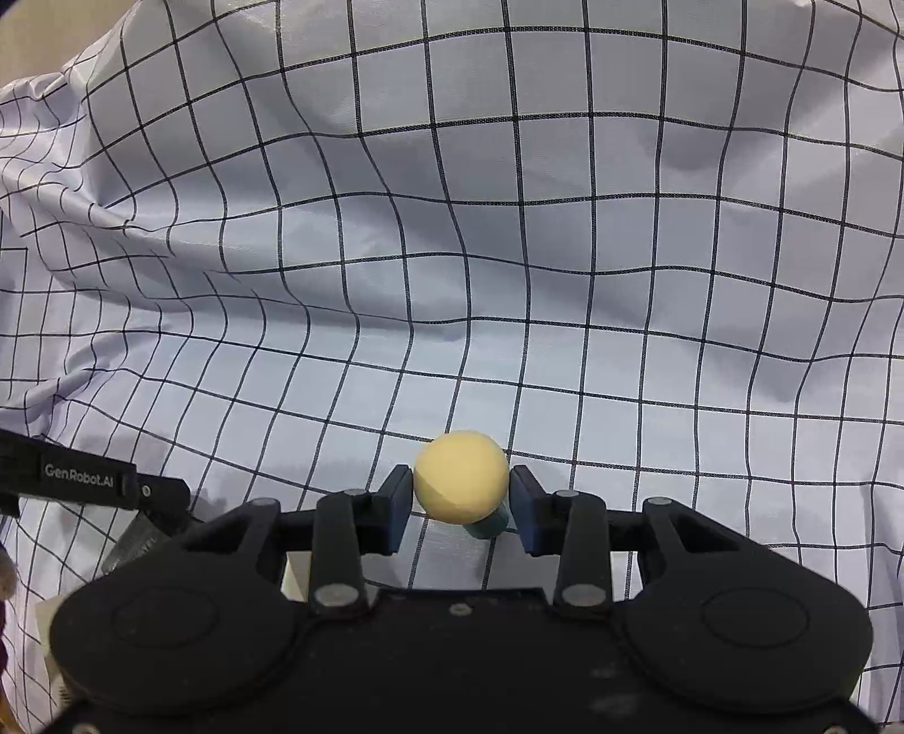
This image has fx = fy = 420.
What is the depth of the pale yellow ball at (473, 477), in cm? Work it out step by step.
Real span ~ 3.0 cm
Opposite edges: (413, 477), (508, 477)
Apparent span = 508 - 413 = 95 px
Depth = focal length * real span / apparent span = 420 * 3.0 / 95 = 13.3 cm
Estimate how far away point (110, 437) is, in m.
0.230
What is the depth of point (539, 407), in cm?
23.3
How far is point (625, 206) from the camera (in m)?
0.184
